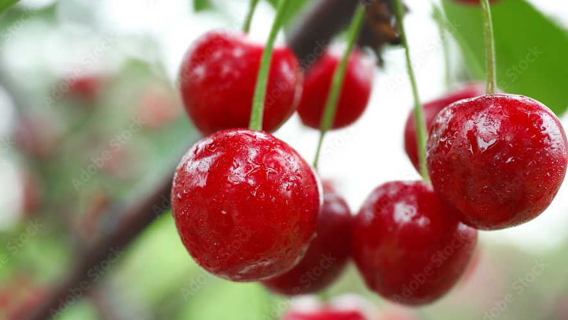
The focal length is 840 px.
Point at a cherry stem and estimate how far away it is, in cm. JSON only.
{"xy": [415, 95], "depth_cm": 12.7}
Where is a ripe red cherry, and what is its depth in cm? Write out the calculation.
Pixel: (245, 204)
Endpoints: (206, 137), (285, 271)
Span in the image = sqrt((285 - 206)^2 + (271 - 137)^2) = 156 px
True span: about 2.0 cm
Distance from the camera = focal length * true span / span in the image = 840 * 2.0 / 156 = 10.8 cm
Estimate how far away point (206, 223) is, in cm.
10.7
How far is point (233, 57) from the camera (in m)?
0.124
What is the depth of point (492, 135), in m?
0.105
